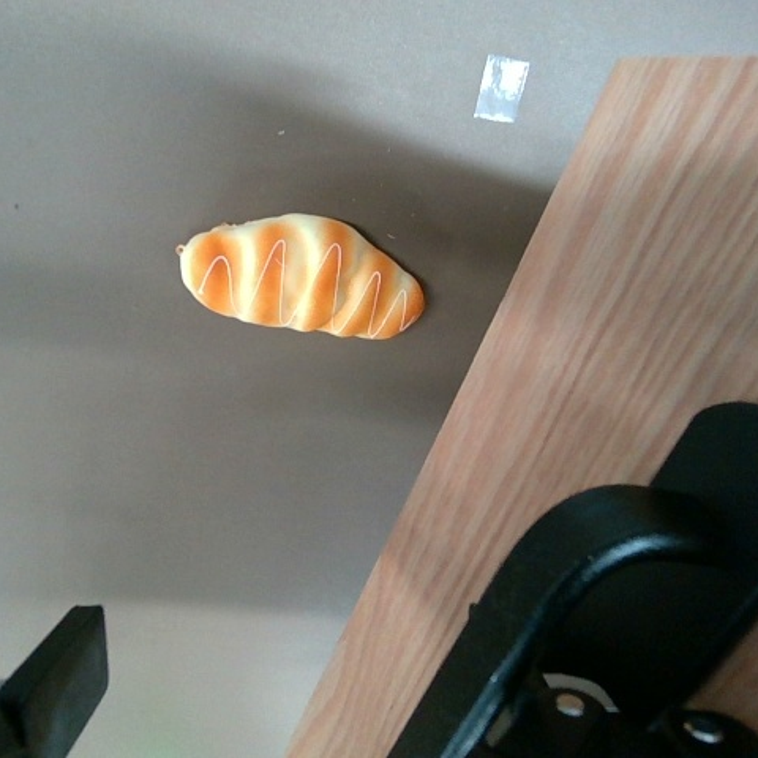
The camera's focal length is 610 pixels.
distance, fingertips to the striped orange bread roll located at [299, 272] = 181 millimetres.
